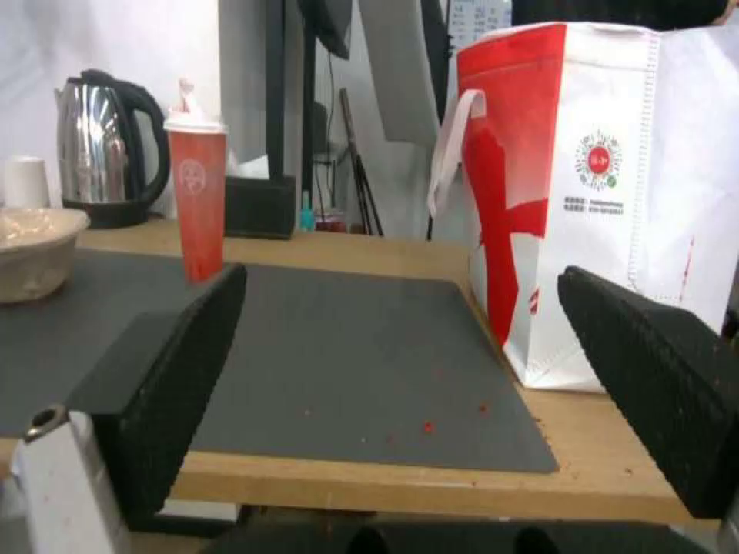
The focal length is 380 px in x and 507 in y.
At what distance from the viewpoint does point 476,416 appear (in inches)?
14.35

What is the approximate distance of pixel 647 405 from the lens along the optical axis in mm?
85

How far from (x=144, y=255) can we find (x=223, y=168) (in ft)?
0.725

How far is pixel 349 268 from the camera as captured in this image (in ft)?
2.317

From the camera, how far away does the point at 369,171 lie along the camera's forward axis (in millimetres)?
3424

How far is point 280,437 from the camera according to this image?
12.56 inches

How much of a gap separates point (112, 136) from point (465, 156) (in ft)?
2.399

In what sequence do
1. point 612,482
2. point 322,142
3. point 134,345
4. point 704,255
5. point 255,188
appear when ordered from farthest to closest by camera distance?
point 322,142 > point 255,188 > point 704,255 > point 612,482 > point 134,345

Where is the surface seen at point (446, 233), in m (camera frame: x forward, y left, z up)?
(3.309, -0.670, 0.277)

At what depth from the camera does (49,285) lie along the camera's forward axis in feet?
1.596

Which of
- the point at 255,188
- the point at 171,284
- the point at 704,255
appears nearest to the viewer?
the point at 704,255

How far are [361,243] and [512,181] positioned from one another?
476mm

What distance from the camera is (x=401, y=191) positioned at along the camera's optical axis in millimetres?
3456

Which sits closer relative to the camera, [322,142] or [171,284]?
[171,284]

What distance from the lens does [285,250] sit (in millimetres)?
761

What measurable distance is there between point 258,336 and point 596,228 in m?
0.388

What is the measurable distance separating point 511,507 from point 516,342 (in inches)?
6.48

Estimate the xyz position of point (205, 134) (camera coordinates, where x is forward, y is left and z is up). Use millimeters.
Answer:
(529, 234, 150)

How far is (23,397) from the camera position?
33.1 cm

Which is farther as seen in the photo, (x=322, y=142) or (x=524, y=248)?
(x=322, y=142)

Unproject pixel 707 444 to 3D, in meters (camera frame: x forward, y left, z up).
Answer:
(0.070, -0.064, -0.024)

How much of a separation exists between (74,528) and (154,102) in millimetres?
918

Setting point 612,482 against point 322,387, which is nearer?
point 612,482
